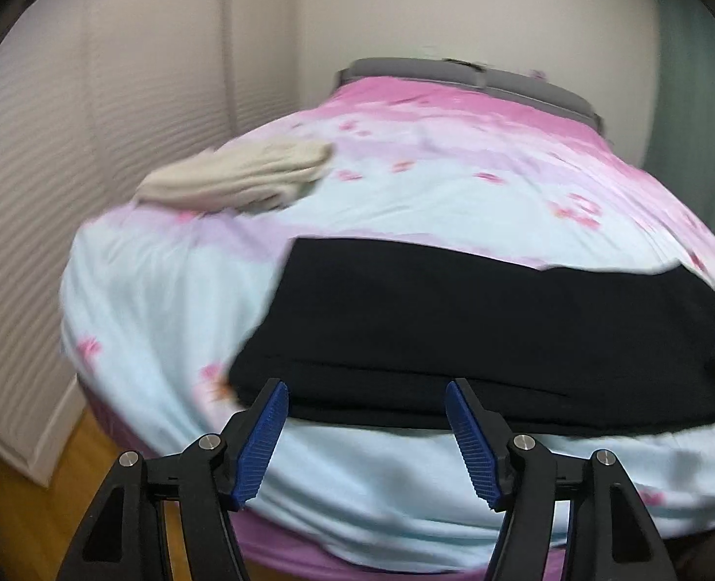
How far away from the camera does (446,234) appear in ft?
1.183

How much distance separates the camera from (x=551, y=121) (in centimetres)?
118.6

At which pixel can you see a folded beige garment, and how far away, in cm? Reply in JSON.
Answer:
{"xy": [243, 175], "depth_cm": 39.5}

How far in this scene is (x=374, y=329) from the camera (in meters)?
0.234

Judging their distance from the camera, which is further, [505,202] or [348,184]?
[348,184]

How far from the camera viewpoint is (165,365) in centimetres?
23.6

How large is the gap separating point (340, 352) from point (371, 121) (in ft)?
2.667

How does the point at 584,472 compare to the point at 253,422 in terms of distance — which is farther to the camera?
the point at 253,422

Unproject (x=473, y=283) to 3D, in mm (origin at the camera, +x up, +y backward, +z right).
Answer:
(8, -285, 115)

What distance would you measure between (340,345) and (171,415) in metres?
0.157

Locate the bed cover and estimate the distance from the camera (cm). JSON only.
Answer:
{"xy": [419, 488], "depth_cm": 14.4}

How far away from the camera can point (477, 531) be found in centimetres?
12.0

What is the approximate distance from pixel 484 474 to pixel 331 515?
0.417 feet

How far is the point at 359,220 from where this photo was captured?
1.267 feet

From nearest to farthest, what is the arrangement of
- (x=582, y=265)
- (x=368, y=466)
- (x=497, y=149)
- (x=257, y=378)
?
(x=368, y=466), (x=257, y=378), (x=582, y=265), (x=497, y=149)

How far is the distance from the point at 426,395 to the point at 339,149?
580 millimetres

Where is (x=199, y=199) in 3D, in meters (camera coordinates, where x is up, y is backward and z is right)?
(0.138, -0.390, -0.236)

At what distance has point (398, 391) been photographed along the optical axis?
0.188m

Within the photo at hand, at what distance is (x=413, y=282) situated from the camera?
0.281m
